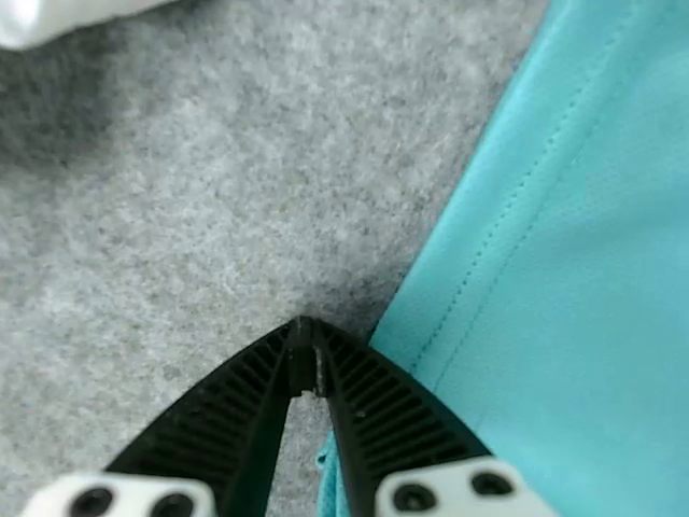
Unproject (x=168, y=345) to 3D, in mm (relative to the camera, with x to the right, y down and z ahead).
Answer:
(-40, 23, 121)

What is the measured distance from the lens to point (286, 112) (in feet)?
0.331

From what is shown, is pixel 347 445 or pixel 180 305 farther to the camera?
pixel 180 305

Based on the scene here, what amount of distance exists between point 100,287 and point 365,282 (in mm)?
62

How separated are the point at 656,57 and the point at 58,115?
4.73 inches

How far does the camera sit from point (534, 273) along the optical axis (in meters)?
0.113

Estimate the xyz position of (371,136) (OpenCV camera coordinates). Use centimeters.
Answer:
(0.8, -2.4, 10.2)

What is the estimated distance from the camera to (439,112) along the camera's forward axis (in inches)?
3.96

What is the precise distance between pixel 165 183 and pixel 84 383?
59 millimetres

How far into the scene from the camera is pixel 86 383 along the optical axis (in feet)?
0.413

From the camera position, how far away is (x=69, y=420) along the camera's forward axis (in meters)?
0.130

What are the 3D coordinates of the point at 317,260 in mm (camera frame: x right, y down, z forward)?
(-3, 2, 113)

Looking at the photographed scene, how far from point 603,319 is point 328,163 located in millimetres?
75

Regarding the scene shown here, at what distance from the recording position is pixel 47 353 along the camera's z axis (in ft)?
0.402

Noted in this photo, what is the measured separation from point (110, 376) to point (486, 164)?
0.341 ft

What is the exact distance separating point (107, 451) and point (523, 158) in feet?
0.424

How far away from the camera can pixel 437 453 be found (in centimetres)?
8.2

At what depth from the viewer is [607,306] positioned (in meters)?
0.116

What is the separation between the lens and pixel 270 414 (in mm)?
98

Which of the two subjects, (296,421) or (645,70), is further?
(296,421)
